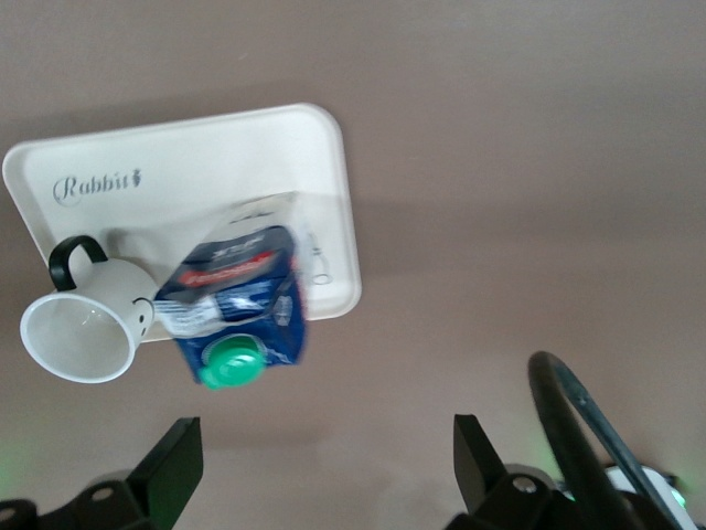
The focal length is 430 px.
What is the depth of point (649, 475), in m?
0.613
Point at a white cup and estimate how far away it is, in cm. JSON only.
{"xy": [84, 330], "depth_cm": 42.6}
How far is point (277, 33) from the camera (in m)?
0.355
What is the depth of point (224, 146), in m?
0.388
